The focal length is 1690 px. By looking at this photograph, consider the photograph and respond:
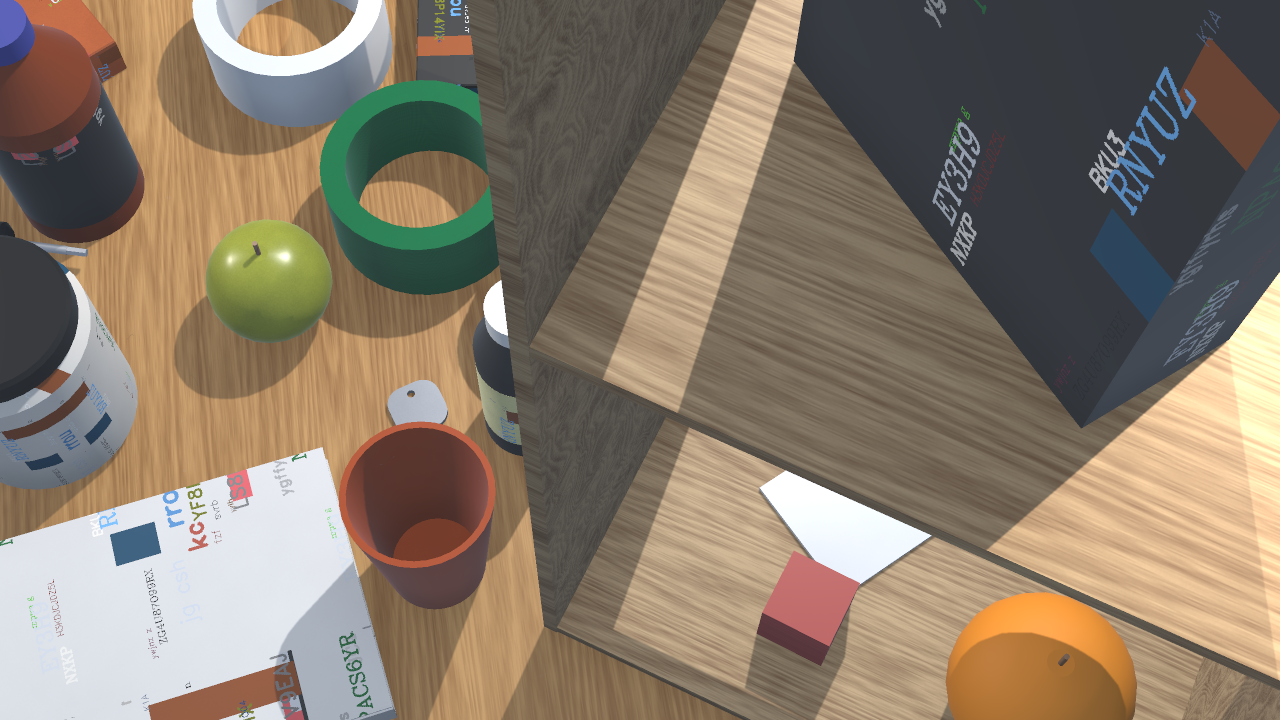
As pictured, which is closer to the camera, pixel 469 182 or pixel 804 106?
pixel 804 106

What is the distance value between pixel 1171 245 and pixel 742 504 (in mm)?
425

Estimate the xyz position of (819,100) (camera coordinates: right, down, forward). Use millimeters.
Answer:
(60, -87, 567)

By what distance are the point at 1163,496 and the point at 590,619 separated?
0.35 metres

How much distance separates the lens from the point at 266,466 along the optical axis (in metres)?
0.82

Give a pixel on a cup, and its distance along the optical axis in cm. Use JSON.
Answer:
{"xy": [421, 510], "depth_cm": 81.6}

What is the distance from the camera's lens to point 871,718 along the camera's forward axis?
78.4cm

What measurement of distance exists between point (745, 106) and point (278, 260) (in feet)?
1.11

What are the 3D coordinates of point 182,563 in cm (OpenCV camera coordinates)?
(-21.7, 9.6, 80.0)

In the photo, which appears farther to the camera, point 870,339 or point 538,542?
point 538,542

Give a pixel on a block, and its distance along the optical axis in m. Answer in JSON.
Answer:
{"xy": [807, 608], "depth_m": 0.771}

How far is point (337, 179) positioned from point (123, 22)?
19.7 cm

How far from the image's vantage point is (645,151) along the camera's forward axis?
55.7 cm

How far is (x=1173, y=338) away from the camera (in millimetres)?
483

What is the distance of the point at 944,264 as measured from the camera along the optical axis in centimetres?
54.0

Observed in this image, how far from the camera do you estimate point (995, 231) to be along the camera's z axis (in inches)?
19.79

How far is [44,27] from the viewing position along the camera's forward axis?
0.81 meters

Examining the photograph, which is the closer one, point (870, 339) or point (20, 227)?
point (870, 339)

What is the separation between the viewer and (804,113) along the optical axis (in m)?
0.56
